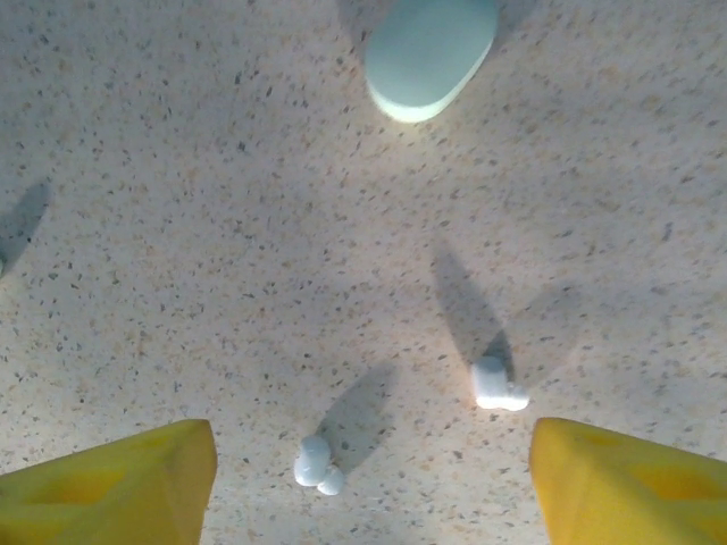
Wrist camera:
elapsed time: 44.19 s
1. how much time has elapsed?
44.19 s
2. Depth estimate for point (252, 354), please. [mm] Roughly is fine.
203 mm
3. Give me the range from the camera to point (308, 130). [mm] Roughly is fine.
202 mm
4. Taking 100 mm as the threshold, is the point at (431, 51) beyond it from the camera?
Yes
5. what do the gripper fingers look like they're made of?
They look like yellow plastic or rubber.
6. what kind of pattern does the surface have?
Small brown and grey speckles
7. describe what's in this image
A speckled pale surface with a smooth pale green rounded object near the top, two small white lumpy pieces lower down, and yellow gripper fingers at the bottom corners.
